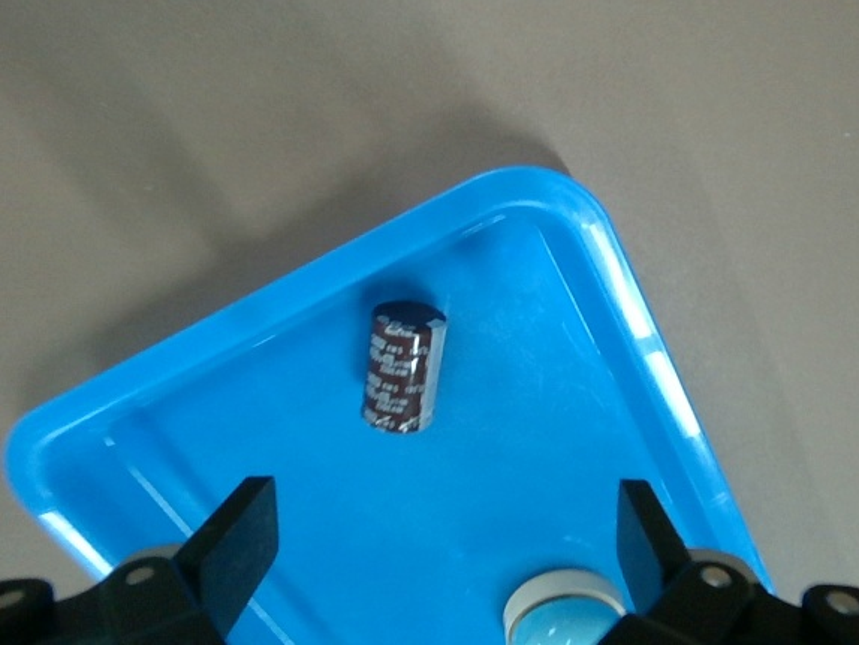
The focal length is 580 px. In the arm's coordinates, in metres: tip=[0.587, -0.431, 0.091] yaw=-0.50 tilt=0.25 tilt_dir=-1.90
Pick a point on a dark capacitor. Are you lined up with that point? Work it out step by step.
Dark capacitor: at (401, 364)
Where the gripper would land: (449, 366)
Offset right in the picture ≈ -0.018 m
Offset up in the picture ≈ 0.015 m
Picture right, in the arm's axes = (cos(yaw), sin(yaw)) = (cos(-0.50), sin(-0.50)) = (0.878, -0.479)
Picture up, in the arm's axes = (-sin(yaw), cos(yaw)) = (0.479, 0.878)
Move = offset right × picture right + offset up × picture up = -0.018 × (0.878, -0.479) + 0.015 × (0.479, 0.878) = (-0.009, 0.022) m
Target = tip + move = (0.587, -0.431) + (-0.009, 0.022) = (0.578, -0.409) m
Distance to move = √((-0.009)² + 0.022²) = 0.024 m
Lined up (within 0.02 m)? 0.024 ≥ 0.02, so no
